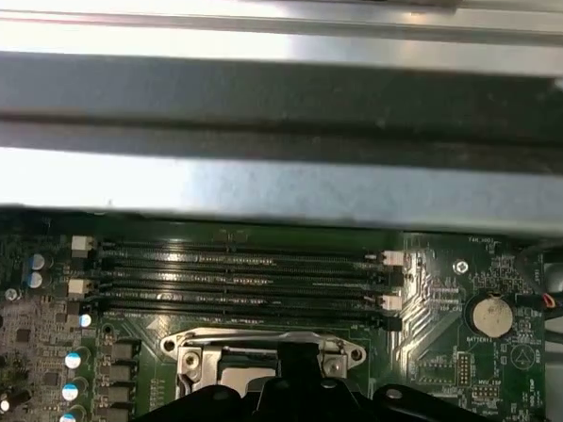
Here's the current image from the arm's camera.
### How far into the scene is the point at [10, 389], counting from the camera?
roughly 180mm

### depth from camera for the point at [442, 158]
roughly 45mm

### Report the depth value at the point at [157, 75].
roughly 44mm

### What is the depth value of the point at [392, 103]?
roughly 44mm

### How far away from the viewer does the point at [437, 364] sit?
roughly 188mm

